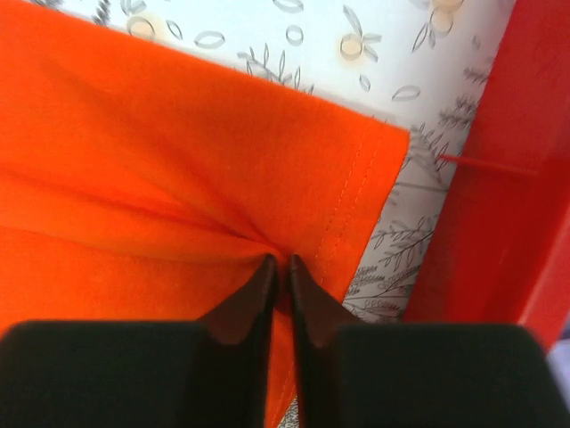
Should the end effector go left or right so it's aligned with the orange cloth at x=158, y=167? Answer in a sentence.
From the hand's current position, the orange cloth at x=158, y=167 is to the left.
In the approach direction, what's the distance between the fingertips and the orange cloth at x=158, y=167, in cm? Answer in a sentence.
To be level with the orange cloth at x=158, y=167, the gripper must still advance 2.0 cm.
